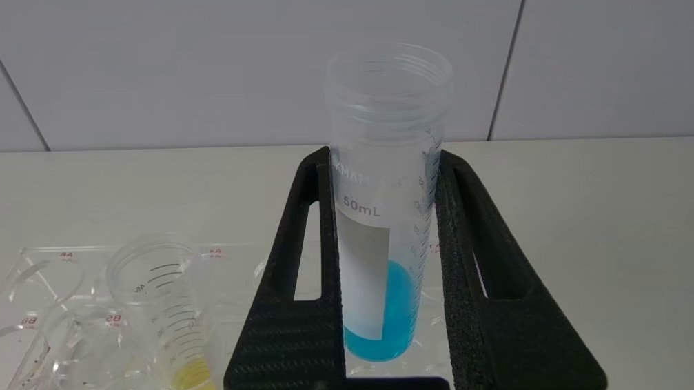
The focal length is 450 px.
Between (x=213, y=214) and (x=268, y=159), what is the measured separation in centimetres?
7.5

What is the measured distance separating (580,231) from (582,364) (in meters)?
0.301

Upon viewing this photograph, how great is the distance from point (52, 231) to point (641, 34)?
0.482m

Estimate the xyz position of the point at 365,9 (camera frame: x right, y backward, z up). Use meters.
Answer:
(0.014, -0.326, 0.138)

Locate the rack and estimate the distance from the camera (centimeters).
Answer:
(43, 319), 28.1 centimeters

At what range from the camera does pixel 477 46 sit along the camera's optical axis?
34.8cm

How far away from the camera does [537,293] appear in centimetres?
7.9

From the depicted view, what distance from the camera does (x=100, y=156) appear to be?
15.72 inches

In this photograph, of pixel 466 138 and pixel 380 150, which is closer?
pixel 380 150

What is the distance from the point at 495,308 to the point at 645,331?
0.858ft

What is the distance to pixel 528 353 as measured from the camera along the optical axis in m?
0.069

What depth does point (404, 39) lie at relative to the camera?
34.3 cm

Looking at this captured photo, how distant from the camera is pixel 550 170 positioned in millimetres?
383

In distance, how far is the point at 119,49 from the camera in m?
0.339

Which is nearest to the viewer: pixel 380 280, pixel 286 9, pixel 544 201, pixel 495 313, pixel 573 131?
pixel 495 313

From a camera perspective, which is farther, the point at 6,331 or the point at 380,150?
the point at 6,331

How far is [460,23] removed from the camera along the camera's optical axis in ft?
1.100

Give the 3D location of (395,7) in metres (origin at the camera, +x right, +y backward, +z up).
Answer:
(0.036, -0.325, 0.139)
